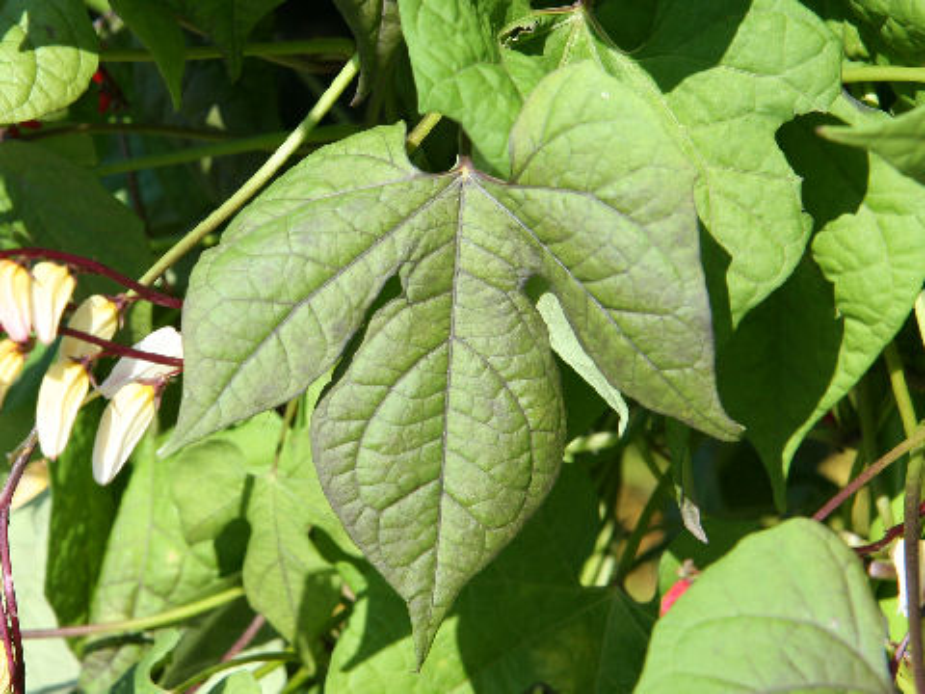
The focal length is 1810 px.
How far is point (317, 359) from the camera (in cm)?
31.1
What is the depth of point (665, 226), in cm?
30.2
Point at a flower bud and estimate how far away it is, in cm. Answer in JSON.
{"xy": [122, 428], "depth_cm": 35.2}
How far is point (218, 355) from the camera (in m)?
0.31
